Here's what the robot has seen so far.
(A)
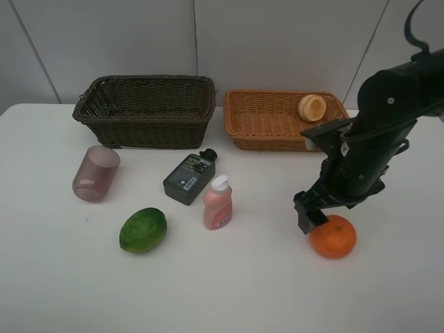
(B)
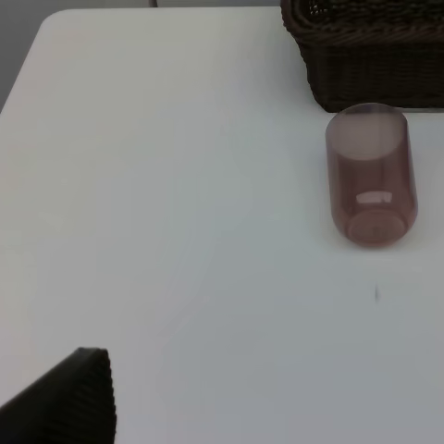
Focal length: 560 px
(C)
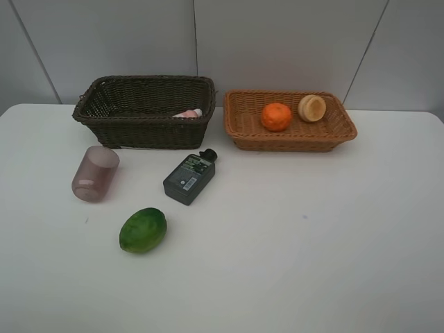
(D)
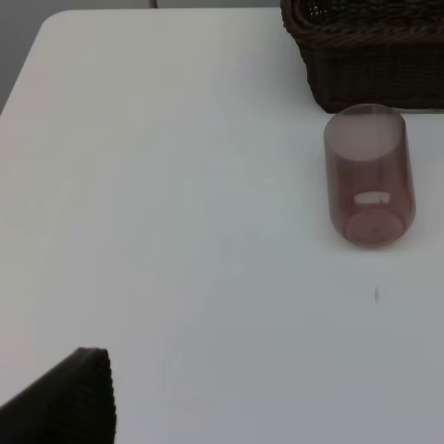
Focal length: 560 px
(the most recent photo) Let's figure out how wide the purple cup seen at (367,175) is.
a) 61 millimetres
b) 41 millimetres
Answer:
a)
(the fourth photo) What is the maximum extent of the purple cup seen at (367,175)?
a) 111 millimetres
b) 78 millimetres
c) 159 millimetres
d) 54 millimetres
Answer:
a)
